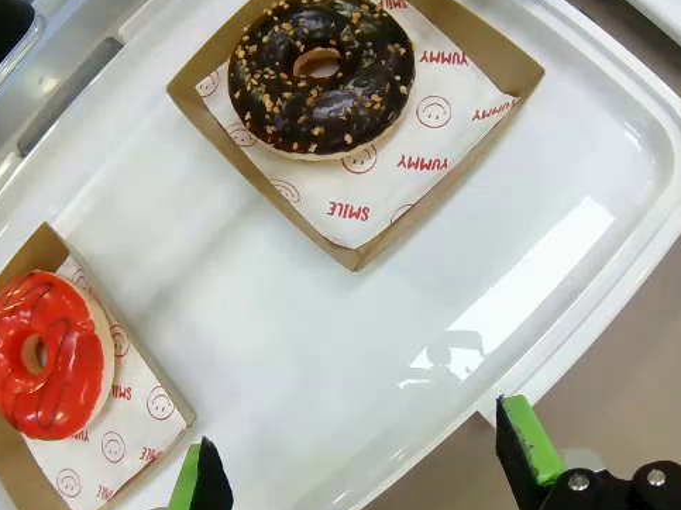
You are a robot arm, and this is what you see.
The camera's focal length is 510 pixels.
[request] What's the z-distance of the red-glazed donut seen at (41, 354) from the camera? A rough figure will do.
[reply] 24cm
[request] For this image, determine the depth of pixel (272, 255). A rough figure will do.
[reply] 25cm
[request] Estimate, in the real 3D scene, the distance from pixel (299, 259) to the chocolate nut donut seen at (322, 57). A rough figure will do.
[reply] 10cm
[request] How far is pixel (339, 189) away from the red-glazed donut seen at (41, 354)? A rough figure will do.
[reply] 18cm
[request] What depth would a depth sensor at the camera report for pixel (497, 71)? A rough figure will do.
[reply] 24cm
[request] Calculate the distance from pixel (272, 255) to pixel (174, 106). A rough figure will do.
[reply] 11cm
